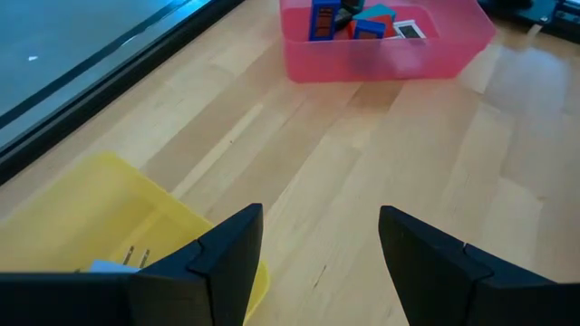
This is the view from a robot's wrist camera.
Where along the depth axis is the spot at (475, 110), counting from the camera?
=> 36.7 cm
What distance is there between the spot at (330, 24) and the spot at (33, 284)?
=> 42.6 cm
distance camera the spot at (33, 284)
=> 3.5 cm
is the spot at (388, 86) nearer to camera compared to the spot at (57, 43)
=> yes
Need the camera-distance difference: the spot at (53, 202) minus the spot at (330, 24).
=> -16.4 cm
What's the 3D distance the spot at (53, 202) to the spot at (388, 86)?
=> 37.6 cm
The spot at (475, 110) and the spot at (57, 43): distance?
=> 210.8 cm
